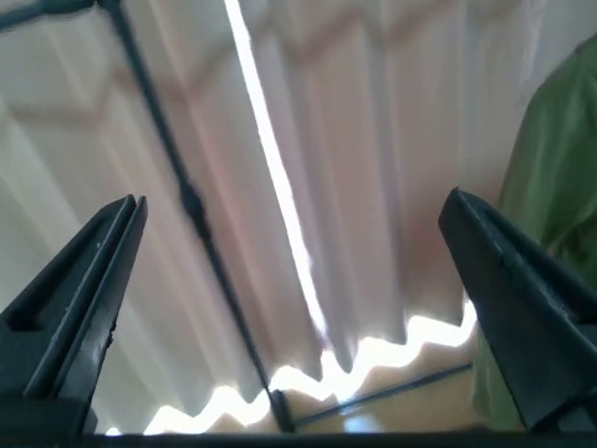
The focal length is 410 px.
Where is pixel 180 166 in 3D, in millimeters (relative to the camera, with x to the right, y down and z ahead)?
(-163, -80, 549)

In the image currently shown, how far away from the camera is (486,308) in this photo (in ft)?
0.455

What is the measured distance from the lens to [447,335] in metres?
1.231

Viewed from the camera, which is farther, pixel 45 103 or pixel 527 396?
pixel 45 103

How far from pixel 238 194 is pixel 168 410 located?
71.5 centimetres

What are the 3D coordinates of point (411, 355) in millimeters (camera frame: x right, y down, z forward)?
(318, 376, 1203)

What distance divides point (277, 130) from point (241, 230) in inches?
10.10

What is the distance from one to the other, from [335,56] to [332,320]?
2.080 ft

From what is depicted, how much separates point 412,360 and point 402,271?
31.9 centimetres

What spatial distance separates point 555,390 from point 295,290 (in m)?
0.870

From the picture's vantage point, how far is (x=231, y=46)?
627 mm

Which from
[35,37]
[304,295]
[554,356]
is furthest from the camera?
[304,295]

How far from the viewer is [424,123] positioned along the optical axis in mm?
826

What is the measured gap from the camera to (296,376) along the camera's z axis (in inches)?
47.04

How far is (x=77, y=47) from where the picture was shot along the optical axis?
1.856 feet

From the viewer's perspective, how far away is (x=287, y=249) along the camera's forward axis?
89.0 centimetres

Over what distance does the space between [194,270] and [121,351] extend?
0.337 m

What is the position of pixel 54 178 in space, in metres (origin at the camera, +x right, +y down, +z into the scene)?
(-0.410, -0.077, 0.647)

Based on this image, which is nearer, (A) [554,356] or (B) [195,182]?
(A) [554,356]

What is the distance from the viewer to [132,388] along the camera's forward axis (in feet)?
3.403

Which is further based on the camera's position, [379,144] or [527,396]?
[379,144]

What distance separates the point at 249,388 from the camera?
113.4 centimetres

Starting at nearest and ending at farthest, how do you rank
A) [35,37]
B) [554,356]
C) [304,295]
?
[554,356], [35,37], [304,295]
